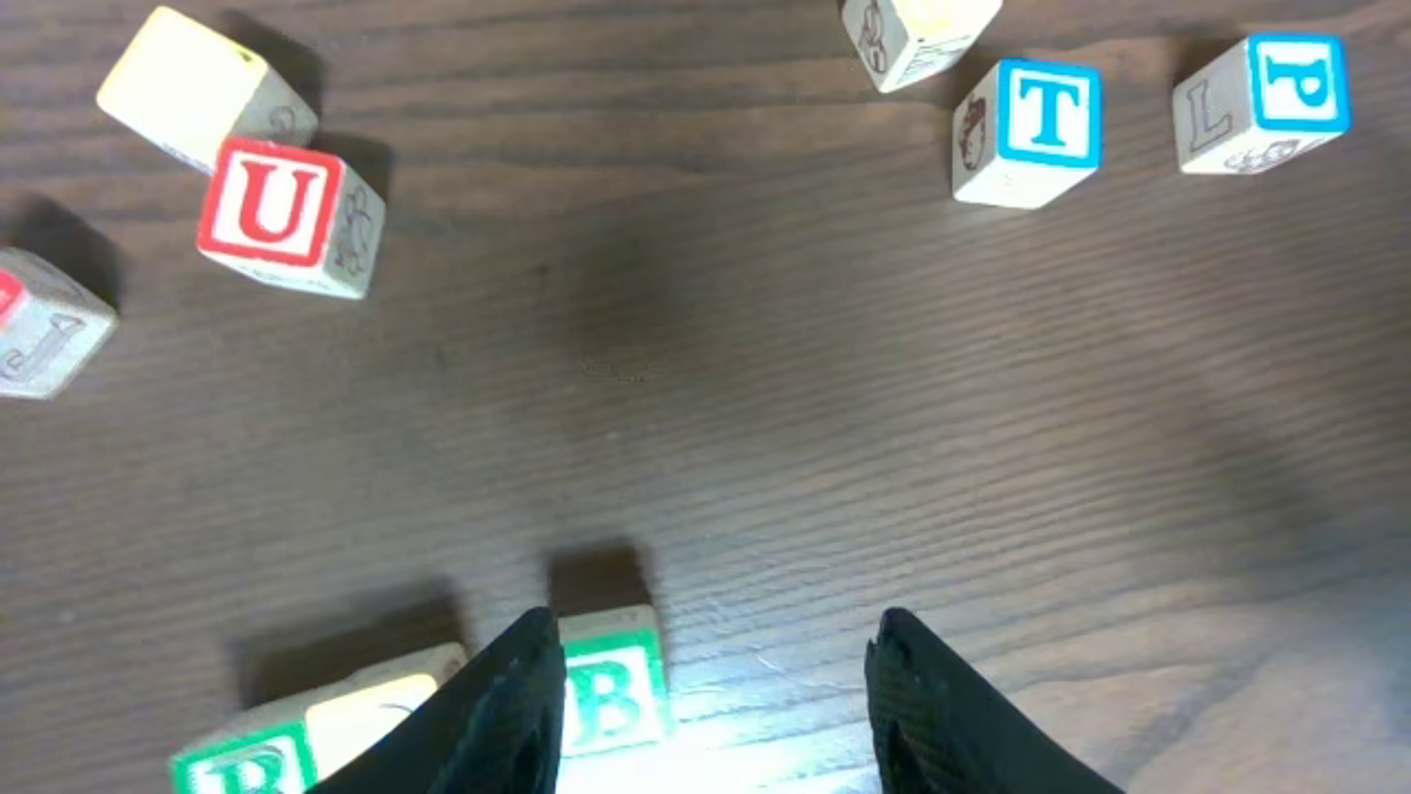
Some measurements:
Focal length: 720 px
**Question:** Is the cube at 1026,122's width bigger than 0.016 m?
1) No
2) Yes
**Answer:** 2

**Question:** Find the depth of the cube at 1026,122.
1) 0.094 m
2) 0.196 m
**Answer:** 2

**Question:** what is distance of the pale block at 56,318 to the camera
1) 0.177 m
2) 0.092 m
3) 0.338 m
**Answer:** 1

